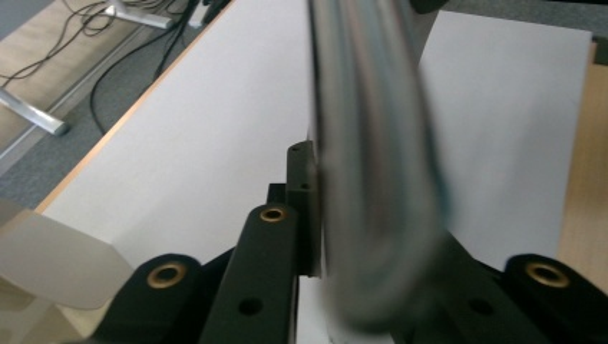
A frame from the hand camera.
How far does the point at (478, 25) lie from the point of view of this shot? 0.413 m.
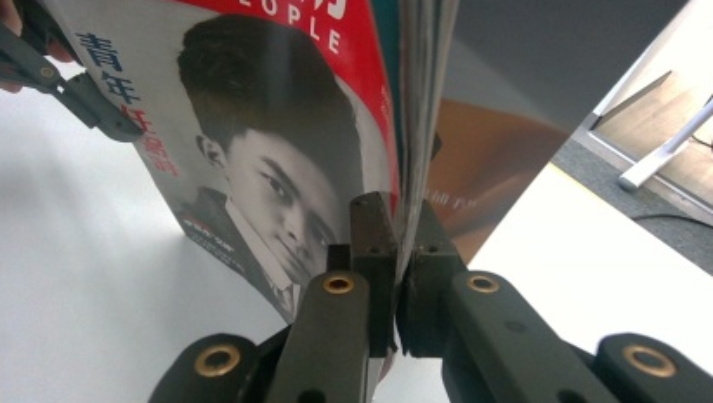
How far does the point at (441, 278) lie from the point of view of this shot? 0.080 m.
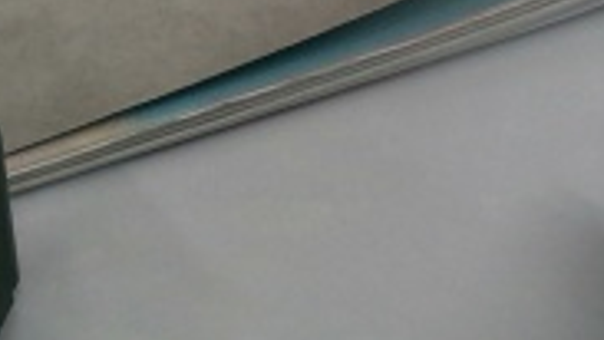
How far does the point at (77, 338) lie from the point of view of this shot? 0.105 m.
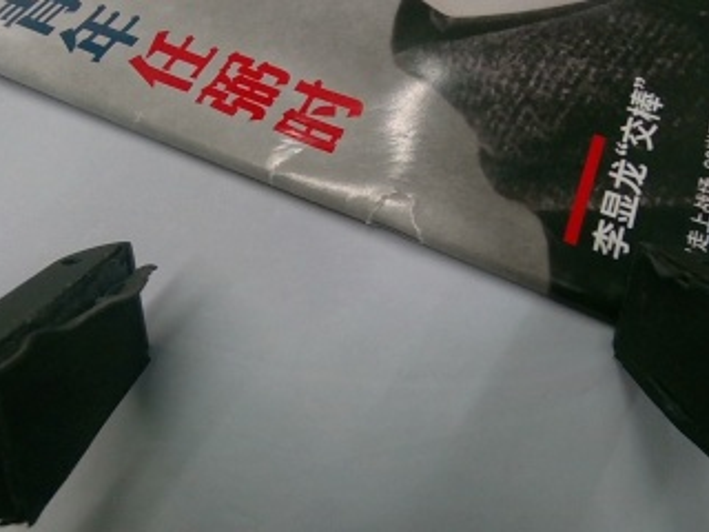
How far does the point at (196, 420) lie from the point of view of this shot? 0.100 m.
